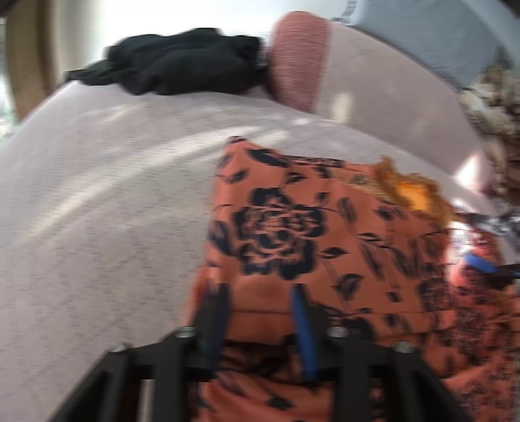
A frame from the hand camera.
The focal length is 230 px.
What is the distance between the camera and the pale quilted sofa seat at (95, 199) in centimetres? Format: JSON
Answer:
{"value_cm": 16.4}
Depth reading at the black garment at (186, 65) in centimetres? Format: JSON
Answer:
{"value_cm": 27.5}
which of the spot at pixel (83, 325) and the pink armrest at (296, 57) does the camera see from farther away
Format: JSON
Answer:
{"value": "pink armrest at (296, 57)"}
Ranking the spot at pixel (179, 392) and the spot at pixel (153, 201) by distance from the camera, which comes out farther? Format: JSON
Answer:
{"value": "spot at pixel (153, 201)"}
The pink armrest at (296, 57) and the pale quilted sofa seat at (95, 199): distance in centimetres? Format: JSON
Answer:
{"value_cm": 40.2}
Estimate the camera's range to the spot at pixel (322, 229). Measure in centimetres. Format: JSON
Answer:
{"value_cm": 16.9}
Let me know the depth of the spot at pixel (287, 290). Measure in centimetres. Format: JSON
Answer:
{"value_cm": 13.1}
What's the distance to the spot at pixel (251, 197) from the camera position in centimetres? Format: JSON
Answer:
{"value_cm": 17.2}
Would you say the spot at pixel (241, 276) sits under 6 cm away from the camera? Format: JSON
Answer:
{"value": false}
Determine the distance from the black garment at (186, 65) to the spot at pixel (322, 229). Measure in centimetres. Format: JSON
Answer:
{"value_cm": 30.3}
